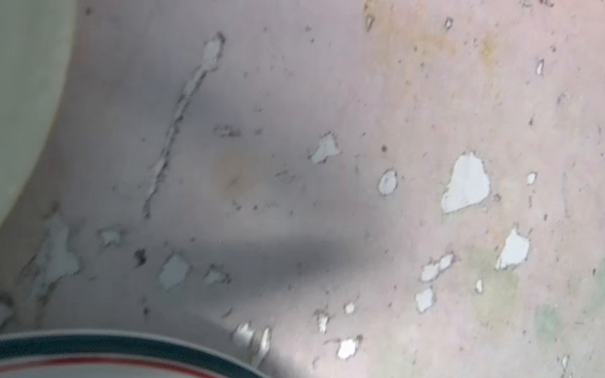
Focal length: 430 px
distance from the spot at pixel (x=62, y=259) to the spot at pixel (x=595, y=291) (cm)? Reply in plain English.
My estimate is 19.8 centimetres.
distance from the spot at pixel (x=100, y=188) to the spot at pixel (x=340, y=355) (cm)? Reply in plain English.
My estimate is 8.0 centimetres.
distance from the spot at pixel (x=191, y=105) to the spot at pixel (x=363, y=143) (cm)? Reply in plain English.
My estimate is 4.8 centimetres.
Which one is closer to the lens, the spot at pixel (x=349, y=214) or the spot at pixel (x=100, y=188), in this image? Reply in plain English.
The nearer one is the spot at pixel (x=100, y=188).
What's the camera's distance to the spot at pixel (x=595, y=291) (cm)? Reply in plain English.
The depth is 18.1 centimetres.
